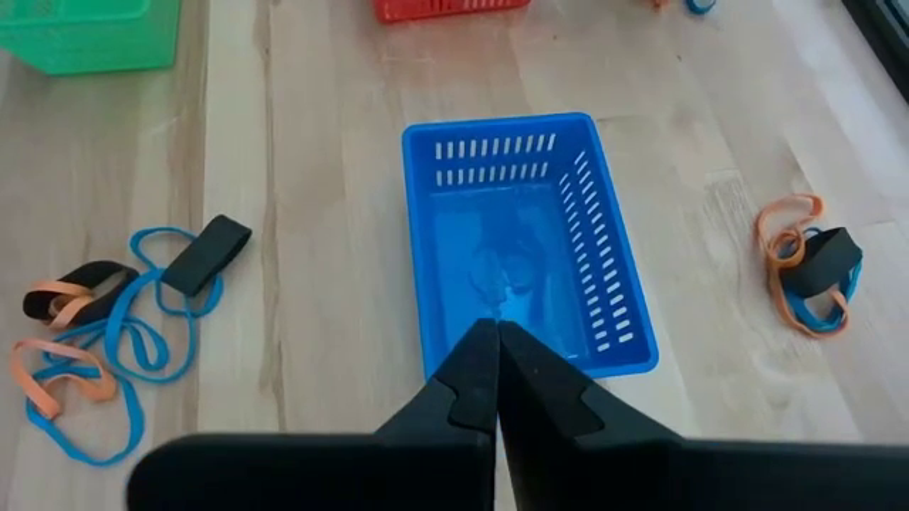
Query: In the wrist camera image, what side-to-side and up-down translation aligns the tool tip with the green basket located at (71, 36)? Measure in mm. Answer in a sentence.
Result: The move is 263 millimetres to the left and 88 millimetres up.
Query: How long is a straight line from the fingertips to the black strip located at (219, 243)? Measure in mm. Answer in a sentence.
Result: I'd put it at 224 millimetres.
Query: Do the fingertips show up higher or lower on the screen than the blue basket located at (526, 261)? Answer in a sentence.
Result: In the 2D image, the fingertips appear lower than the blue basket located at (526, 261).
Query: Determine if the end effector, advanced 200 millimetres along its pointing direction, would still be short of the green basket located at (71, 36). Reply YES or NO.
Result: YES
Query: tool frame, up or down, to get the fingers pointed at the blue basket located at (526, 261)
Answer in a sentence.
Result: For pointing at the blue basket located at (526, 261), the required vertical shift in the tool frame is down.
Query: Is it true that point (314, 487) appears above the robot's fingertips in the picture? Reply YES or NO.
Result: NO.
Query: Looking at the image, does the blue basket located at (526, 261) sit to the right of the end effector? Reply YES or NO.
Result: YES
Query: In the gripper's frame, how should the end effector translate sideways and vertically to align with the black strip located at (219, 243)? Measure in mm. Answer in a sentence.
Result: In the gripper's own frame, pointing the fingers straight at the black strip located at (219, 243) calls for a shift of 152 millimetres to the left and 31 millimetres down.
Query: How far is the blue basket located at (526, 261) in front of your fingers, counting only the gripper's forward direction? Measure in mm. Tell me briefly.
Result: Something like 182 millimetres.
